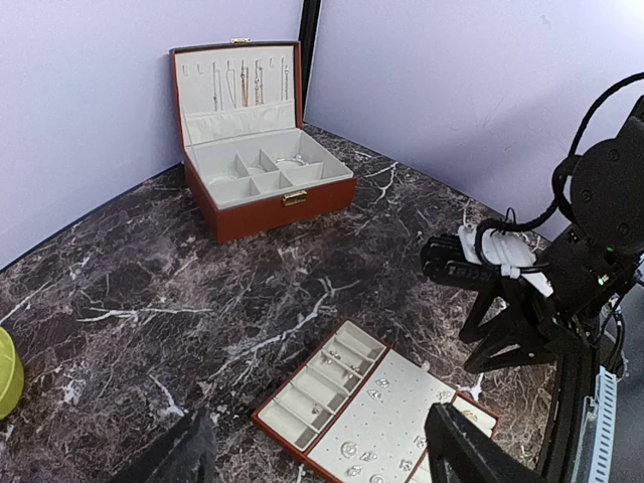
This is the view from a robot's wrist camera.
From the viewpoint of this photo, the point at (42, 245) is 41 cm away.
In camera coordinates, the point at (318, 450) has a depth of 27 cm.
The camera's distance to the point at (447, 97) comes out to 65 cm.
The real-world distance between the point at (336, 232) and the point at (447, 97) is approximately 40 cm.
